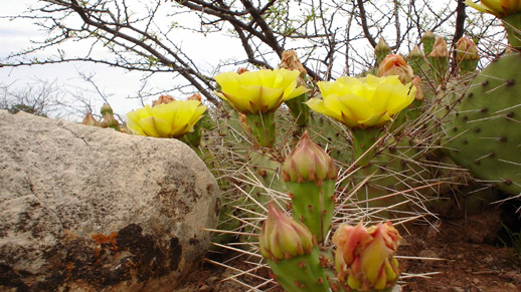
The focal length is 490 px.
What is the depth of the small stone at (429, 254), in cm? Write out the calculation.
Edges: (418, 254), (438, 256)
True span: about 2.1 cm
Span in pixels = sqrt((438 - 418)^2 + (256 - 254)^2) = 20 px
Depth = focal length * true span / span in pixels = 490 * 2.1 / 20 = 51.5 cm
